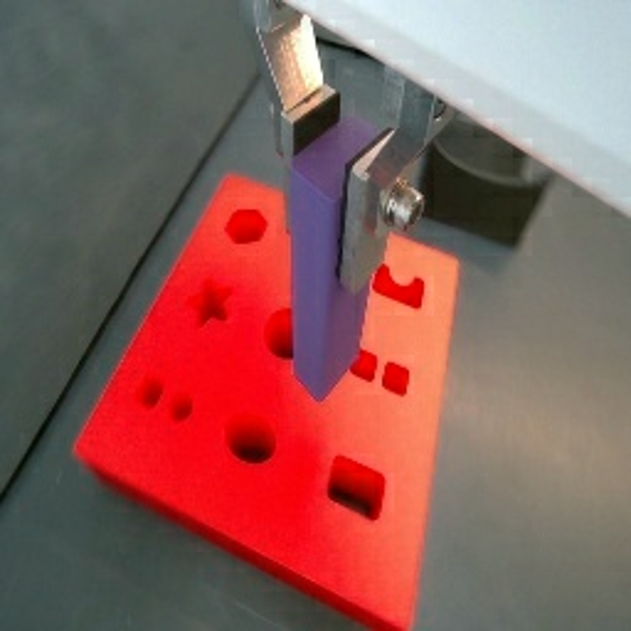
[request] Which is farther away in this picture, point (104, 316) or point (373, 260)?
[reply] point (104, 316)
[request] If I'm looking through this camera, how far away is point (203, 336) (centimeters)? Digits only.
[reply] 29.7
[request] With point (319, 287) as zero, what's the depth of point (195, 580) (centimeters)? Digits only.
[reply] 12.6
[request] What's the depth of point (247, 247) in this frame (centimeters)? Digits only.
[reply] 33.9
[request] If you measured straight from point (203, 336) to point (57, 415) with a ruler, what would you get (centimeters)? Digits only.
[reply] 13.7
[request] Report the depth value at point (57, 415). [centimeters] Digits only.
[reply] 31.6
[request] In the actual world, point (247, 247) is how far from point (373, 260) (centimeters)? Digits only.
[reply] 22.1
